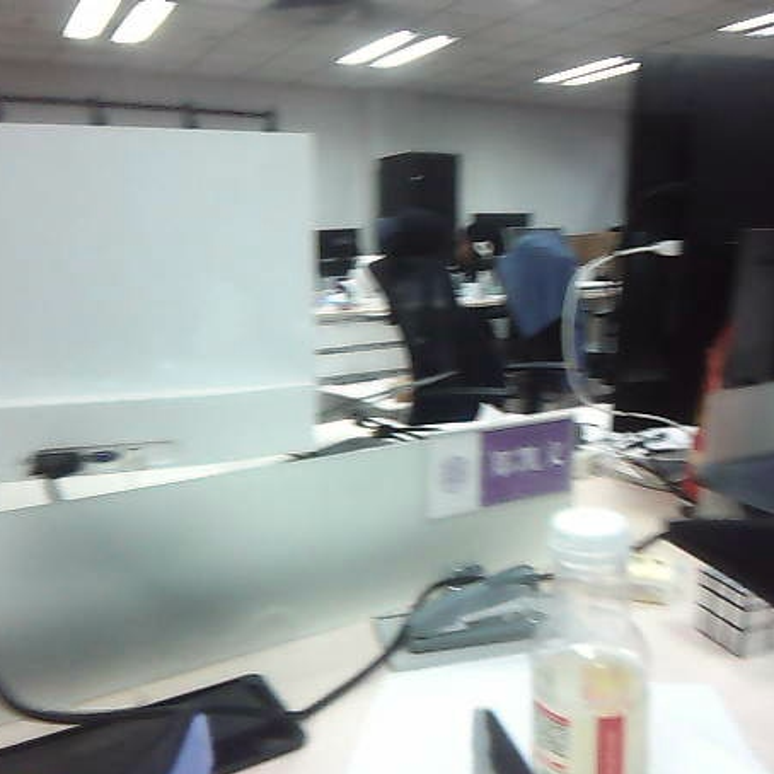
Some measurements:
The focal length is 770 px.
To fit around the whitish rounded cap at column 592, row 537, the fingers should spread 42 mm.
The plastic bottle at column 589, row 660 is at a depth of 397 mm.
